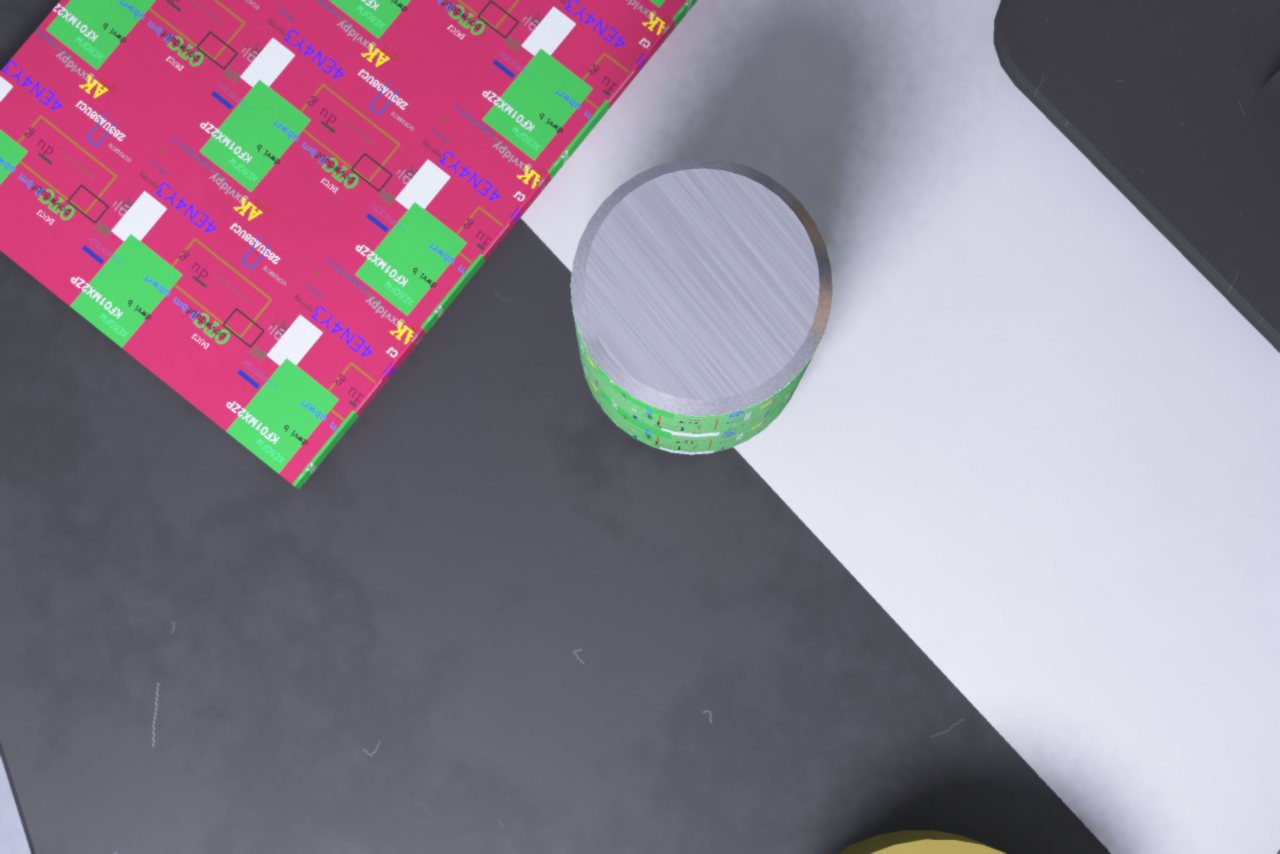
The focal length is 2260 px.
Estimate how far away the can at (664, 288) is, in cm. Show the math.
Actual size ≈ 7.3 cm
Edges: (578, 245), (809, 361)
Size in the image = √((809 - 578)² + (361 - 245)²) = 258 px
Depth = focal length × actual size / size in the image = 2260 × 7.3 / 258 = 63.9 cm
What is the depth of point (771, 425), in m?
0.741
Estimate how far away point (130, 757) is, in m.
0.729
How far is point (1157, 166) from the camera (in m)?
0.741
